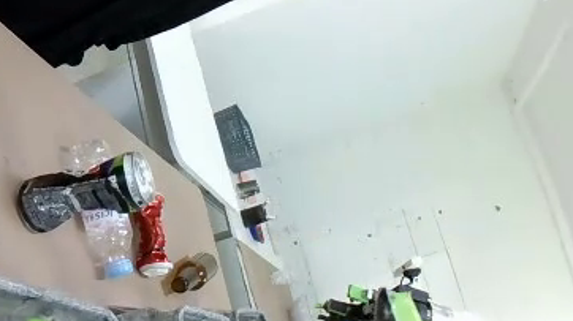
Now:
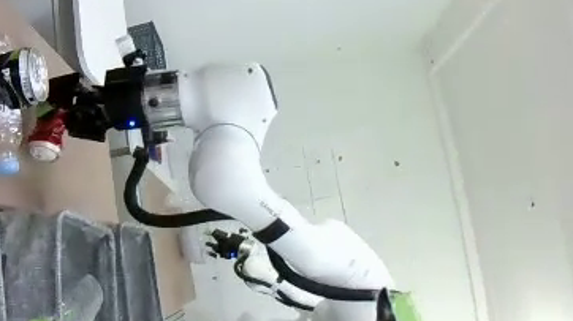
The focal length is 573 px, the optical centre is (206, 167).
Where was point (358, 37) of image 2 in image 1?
[439, 87]
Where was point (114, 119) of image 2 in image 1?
moved
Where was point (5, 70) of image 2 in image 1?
[111, 177]
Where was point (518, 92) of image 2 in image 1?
out of view
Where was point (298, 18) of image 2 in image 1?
[377, 78]
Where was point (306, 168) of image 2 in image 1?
[407, 227]
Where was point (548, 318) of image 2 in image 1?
out of view
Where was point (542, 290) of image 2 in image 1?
out of view
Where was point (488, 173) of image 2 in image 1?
out of view
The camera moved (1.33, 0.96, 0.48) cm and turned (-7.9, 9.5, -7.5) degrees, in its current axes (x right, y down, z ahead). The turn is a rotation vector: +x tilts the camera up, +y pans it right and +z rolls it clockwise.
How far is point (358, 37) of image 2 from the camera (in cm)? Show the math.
In image 1: (439, 87)
Lens distortion: too large to triangulate
Depth ~ 363.7 cm
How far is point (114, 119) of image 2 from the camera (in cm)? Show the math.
In image 1: it moved, so can't triangulate
Depth ~ 79.5 cm
